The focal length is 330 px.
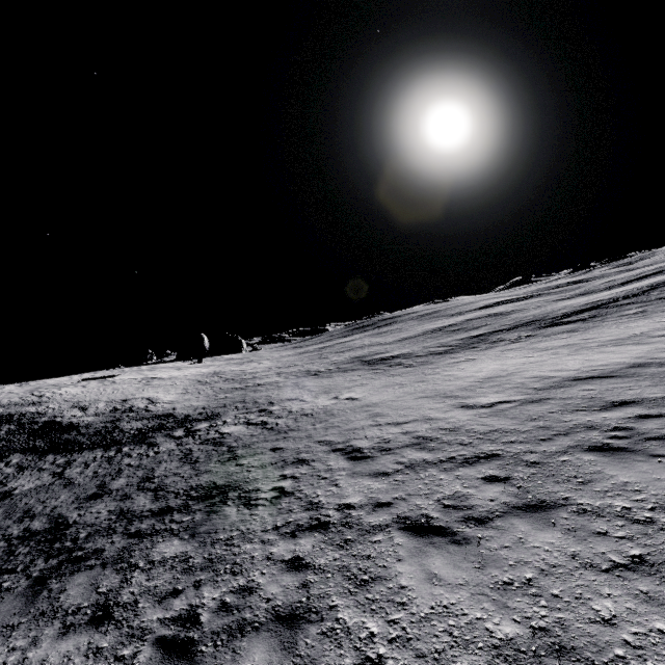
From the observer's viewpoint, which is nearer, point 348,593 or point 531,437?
point 348,593

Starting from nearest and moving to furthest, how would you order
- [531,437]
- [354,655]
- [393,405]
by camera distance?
[354,655] < [531,437] < [393,405]

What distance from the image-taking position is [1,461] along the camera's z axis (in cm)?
2119

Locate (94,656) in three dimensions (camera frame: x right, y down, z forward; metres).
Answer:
(-3.62, 4.92, 5.05)

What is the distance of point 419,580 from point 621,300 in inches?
1123

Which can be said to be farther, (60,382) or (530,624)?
(60,382)

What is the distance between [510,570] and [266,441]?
11.2m

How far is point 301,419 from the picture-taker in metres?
16.2

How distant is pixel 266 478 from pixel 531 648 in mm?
7975

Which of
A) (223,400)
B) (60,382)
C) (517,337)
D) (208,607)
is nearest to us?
(208,607)

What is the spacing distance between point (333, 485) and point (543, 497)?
4.60m

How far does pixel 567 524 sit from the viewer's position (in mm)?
4941

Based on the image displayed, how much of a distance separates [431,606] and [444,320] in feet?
172

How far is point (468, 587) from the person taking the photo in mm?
4328

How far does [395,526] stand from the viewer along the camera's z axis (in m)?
6.03

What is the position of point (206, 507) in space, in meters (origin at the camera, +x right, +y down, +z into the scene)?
(-3.54, 4.90, 9.31)

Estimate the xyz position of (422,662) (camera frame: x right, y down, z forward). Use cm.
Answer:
(96, 354, 356)

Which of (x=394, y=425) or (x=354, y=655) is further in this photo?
(x=394, y=425)

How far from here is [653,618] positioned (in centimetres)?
336

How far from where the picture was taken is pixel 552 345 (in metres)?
18.5

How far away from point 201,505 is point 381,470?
5365mm

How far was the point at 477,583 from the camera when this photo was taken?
14.3ft

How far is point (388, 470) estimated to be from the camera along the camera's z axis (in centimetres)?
837
